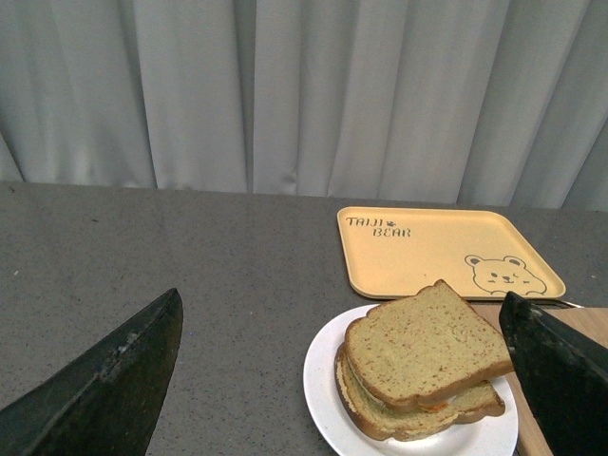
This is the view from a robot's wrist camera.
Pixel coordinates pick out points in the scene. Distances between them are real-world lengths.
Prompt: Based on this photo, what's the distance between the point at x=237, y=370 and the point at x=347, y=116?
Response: 44.4 centimetres

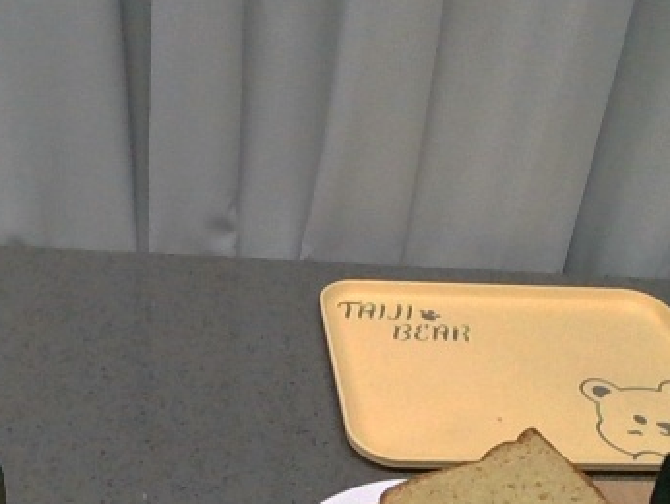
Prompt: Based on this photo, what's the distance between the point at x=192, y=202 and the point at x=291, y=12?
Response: 18.5 centimetres

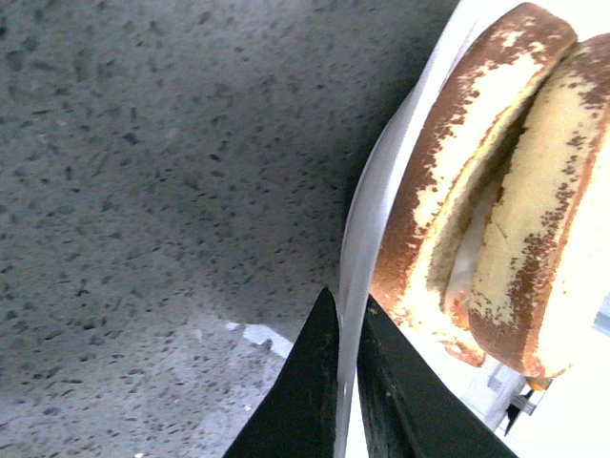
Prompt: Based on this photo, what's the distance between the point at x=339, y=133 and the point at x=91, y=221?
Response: 7.0 centimetres

